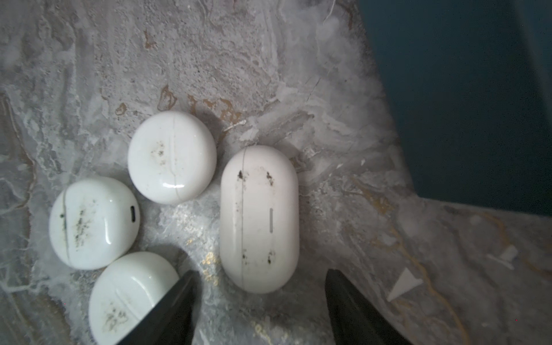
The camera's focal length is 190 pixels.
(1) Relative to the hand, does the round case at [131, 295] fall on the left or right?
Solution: Left, I think.
